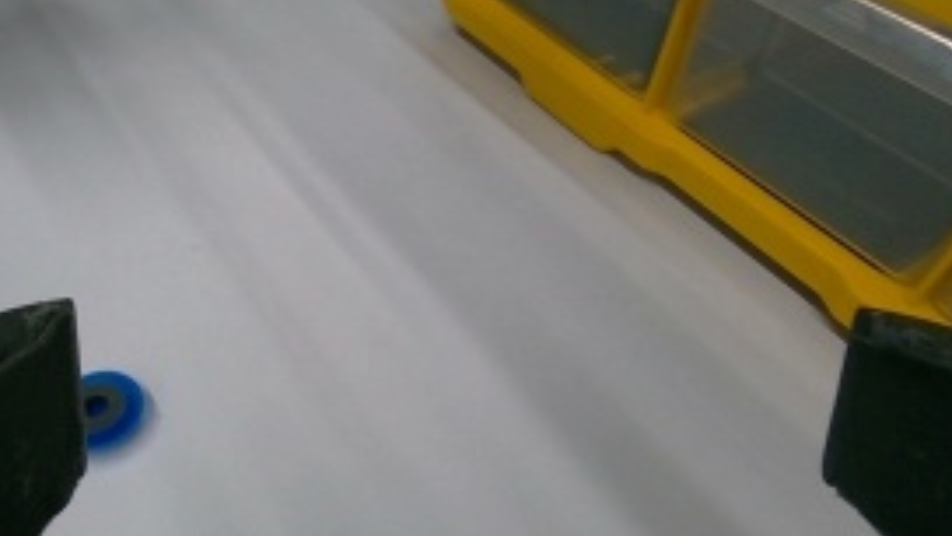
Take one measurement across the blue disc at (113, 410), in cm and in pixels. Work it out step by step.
Physical size: about 2.3 cm
Endpoints: (113, 373), (113, 446)
Apparent size = 446 - 373 = 73 px
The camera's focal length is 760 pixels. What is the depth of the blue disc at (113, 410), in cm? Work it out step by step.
Depth = focal length * physical size / apparent size = 760 * 2.3 / 73 = 23.9 cm
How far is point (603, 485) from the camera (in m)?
0.23
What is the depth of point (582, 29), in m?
0.34
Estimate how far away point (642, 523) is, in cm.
22.0
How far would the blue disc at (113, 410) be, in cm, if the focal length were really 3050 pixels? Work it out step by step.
Depth = focal length * physical size / apparent size = 3050 * 2.3 / 73 = 96.1 cm
